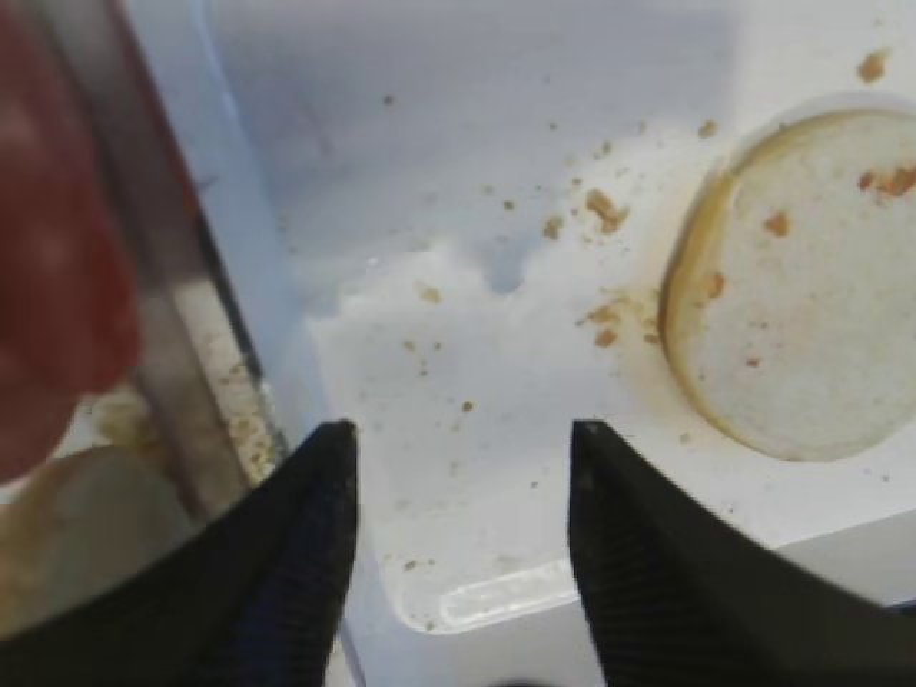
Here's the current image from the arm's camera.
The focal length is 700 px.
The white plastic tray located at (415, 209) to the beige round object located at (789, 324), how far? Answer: Straight line: 99 mm.
